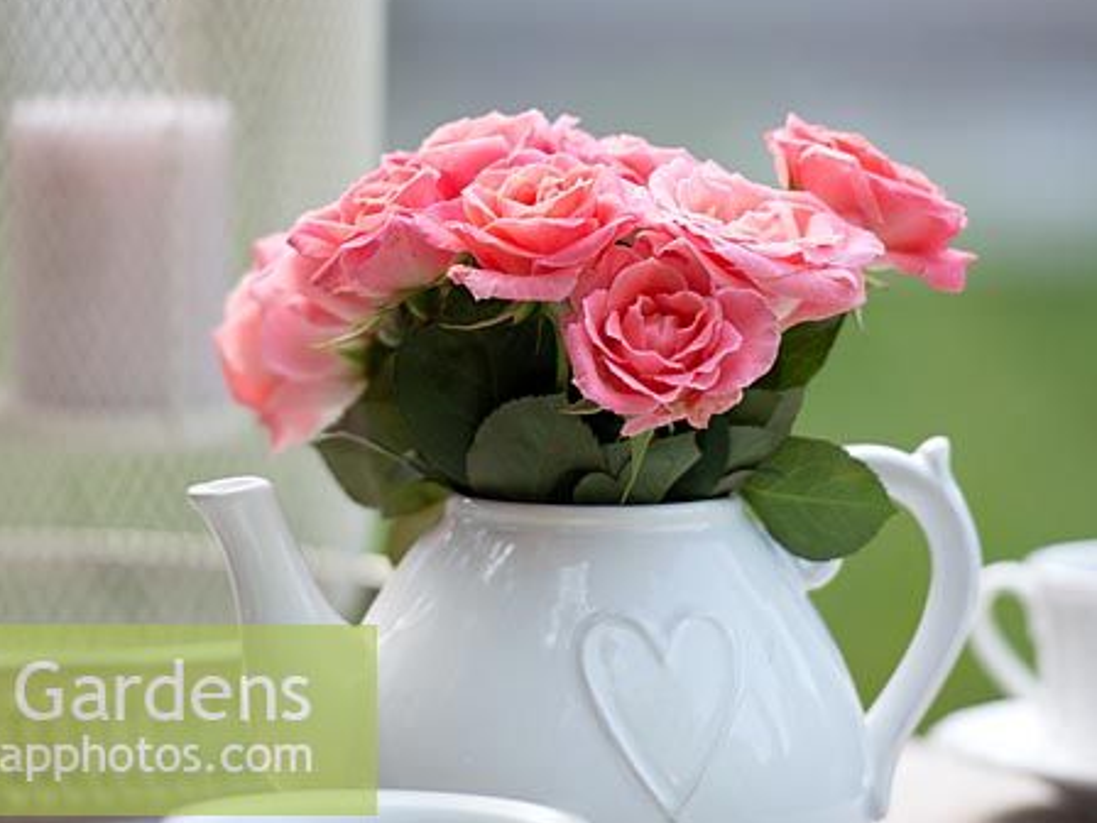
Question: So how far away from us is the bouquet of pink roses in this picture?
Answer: Roughly 1.20 m

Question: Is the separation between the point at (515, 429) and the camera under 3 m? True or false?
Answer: True

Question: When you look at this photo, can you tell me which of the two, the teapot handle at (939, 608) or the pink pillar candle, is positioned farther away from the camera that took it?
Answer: The pink pillar candle

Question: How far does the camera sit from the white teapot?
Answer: Roughly 1.22 m

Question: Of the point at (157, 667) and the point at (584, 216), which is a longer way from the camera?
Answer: The point at (157, 667)

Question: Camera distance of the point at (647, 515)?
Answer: Roughly 1.23 m

